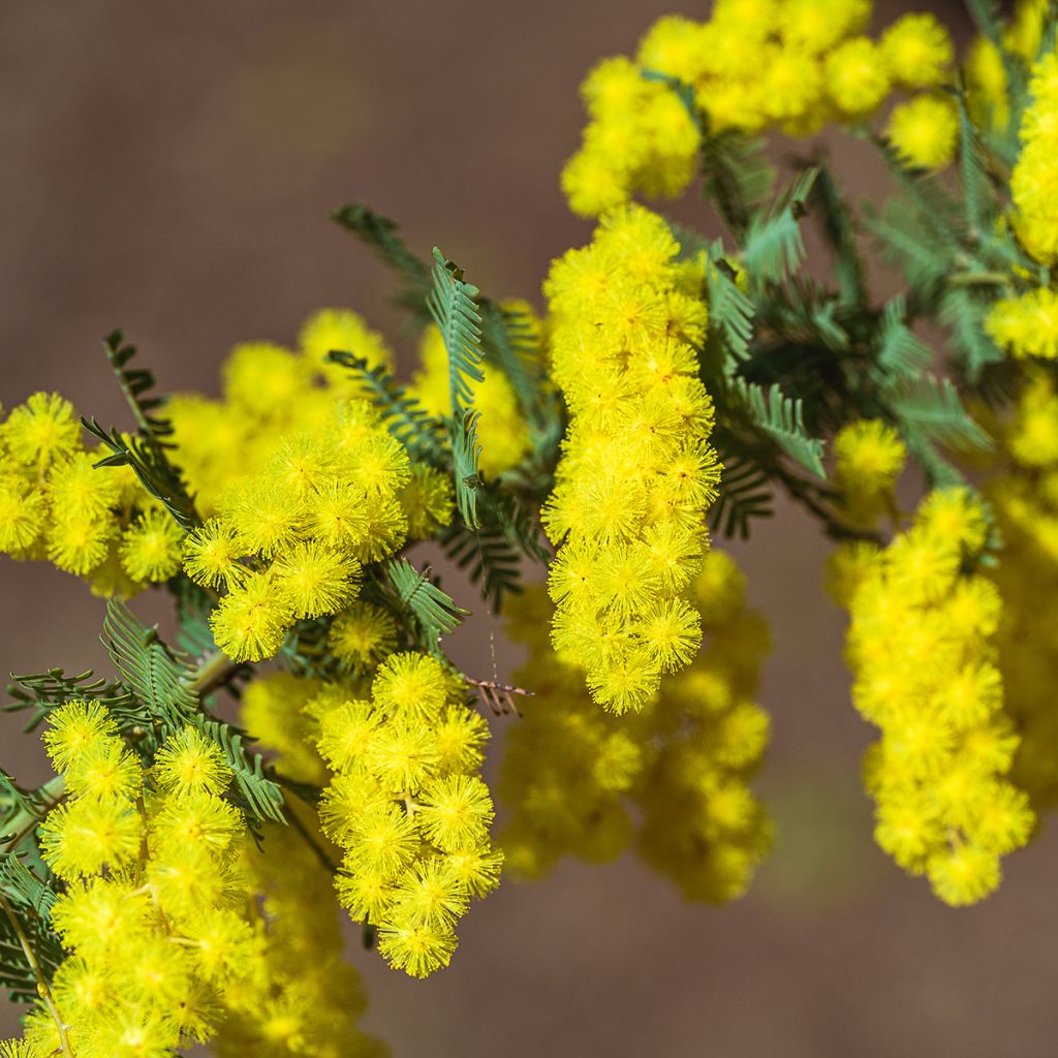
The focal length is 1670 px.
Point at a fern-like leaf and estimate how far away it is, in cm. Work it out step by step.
Pixel: (460, 373)
Edge pixels: (435, 247), (473, 528)
Span in the image = √((473 - 435)² + (528 - 247)²) = 284 px
Real span ≈ 2.7 cm
Depth = focal length × real span / span in the image = 1670 × 2.7 / 284 = 15.9 cm
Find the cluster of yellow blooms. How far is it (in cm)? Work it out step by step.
Pixel: (627, 456)
Edge pixels: (623, 710), (631, 207)
Span in the image = √((631 - 623)² + (710 - 207)²) = 503 px
Real span ≈ 4.7 cm
Depth = focal length × real span / span in the image = 1670 × 4.7 / 503 = 15.6 cm
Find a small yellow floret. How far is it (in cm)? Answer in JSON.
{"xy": [925, 131], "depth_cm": 19.6}
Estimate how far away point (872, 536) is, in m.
0.196
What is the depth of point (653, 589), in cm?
15.3
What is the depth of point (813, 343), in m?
0.196
